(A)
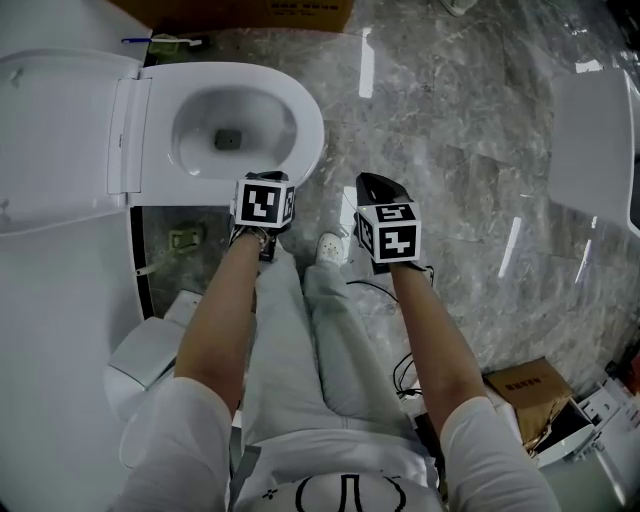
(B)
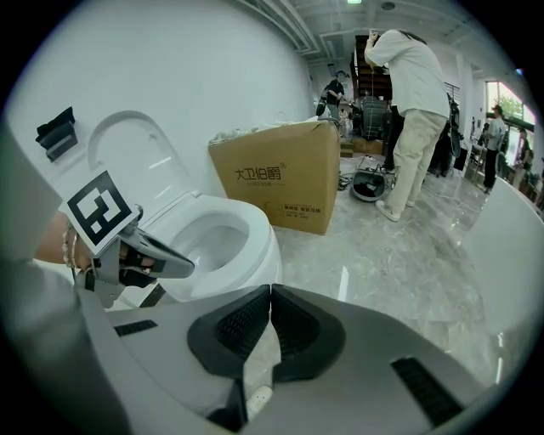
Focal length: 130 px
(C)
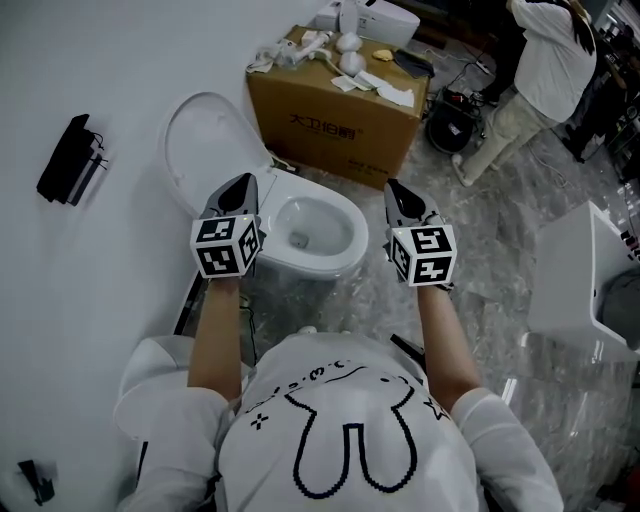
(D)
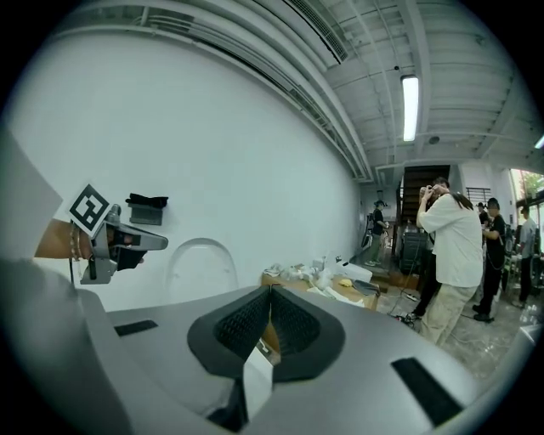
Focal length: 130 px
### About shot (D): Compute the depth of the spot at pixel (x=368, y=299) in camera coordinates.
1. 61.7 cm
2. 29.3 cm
1. 61.7 cm

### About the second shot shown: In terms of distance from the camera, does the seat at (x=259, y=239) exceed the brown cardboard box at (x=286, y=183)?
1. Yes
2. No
2. No

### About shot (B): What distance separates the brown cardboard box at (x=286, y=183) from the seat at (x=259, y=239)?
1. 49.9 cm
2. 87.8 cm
1. 49.9 cm

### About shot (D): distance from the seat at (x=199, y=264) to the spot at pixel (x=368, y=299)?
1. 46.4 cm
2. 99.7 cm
2. 99.7 cm

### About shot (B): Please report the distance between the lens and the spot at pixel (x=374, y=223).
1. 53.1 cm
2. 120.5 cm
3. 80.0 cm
3. 80.0 cm

